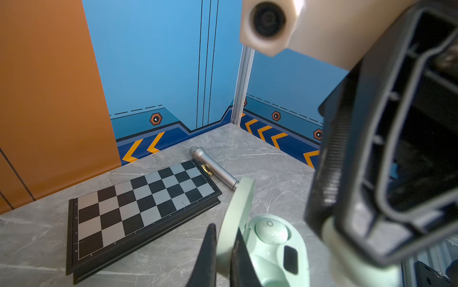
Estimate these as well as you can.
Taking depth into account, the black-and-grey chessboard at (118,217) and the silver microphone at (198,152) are 0.279 meters apart.
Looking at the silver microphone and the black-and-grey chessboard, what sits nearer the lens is the black-and-grey chessboard.
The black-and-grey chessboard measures 0.160 meters across.
